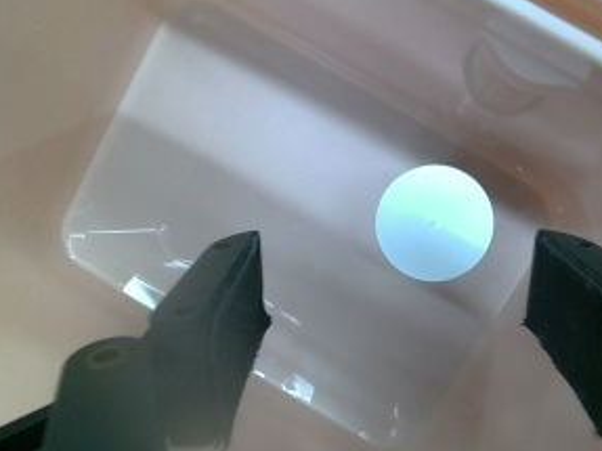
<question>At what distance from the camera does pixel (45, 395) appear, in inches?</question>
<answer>Around 6.2 in.</answer>
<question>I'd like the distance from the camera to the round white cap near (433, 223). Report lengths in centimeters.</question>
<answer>Around 15.1 cm.</answer>
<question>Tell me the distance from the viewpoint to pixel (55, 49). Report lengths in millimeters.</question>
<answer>Around 190 mm.</answer>
